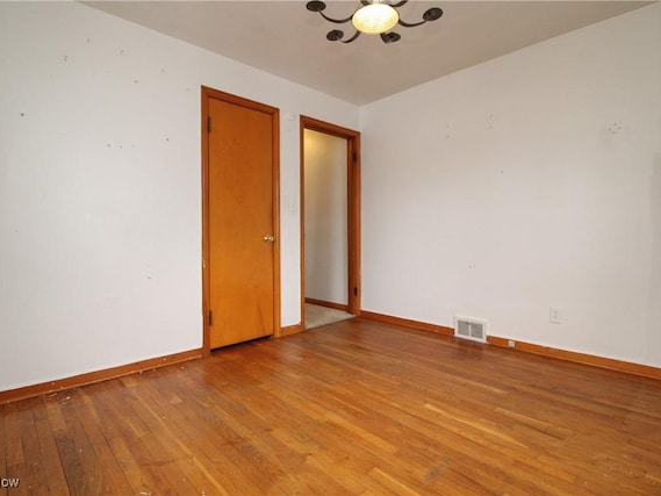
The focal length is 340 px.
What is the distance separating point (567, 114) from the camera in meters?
2.64

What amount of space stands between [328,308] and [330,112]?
8.04 ft

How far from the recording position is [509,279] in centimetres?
298

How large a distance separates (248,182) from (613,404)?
9.91 feet

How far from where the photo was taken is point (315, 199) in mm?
4830

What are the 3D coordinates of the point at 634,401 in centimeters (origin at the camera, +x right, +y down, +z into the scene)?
(179, 90, 202)

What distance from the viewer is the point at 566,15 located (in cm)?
239

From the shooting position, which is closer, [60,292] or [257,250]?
[60,292]

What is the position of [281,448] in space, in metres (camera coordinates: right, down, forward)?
(-0.23, 0.93, 1.56)

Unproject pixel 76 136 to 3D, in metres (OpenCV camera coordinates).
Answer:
(-1.65, -0.72, 2.18)

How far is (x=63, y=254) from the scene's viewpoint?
2.14 m

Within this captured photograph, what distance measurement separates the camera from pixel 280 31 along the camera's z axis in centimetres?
252

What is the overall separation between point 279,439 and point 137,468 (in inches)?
23.8

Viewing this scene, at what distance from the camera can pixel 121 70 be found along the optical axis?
236 centimetres

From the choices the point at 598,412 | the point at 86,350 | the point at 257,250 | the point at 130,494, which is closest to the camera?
the point at 130,494

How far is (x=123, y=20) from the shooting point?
2365 millimetres

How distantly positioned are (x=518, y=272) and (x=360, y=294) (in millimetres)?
1796

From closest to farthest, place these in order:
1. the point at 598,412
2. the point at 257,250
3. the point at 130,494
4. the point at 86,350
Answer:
the point at 130,494, the point at 598,412, the point at 86,350, the point at 257,250

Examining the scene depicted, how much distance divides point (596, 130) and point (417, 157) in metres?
1.50

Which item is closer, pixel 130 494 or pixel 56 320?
pixel 130 494

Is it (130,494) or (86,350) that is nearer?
(130,494)

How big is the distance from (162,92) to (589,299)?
11.7 ft

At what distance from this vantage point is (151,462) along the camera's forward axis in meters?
1.47
